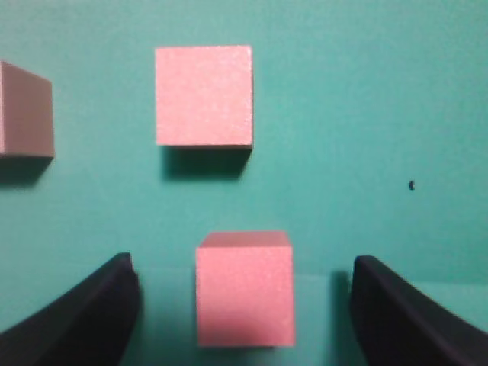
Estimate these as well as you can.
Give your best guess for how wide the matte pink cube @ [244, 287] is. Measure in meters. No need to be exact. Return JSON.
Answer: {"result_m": 0.03}
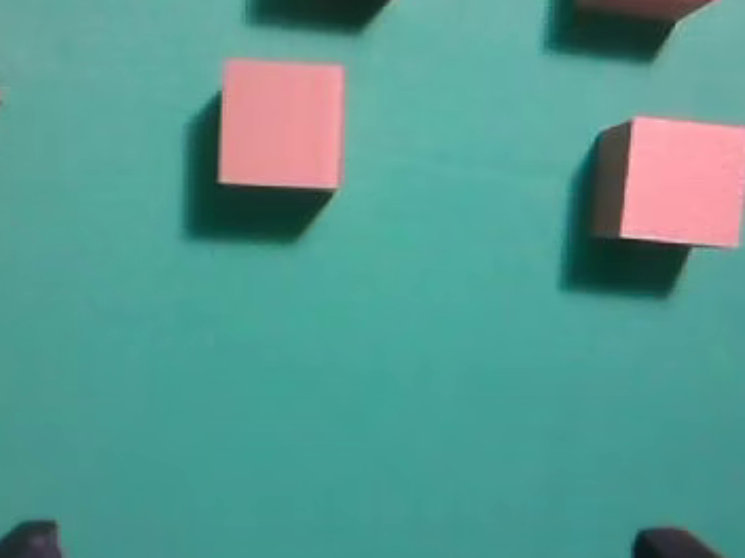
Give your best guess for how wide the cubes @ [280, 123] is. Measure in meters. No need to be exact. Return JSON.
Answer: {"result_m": 0.03}
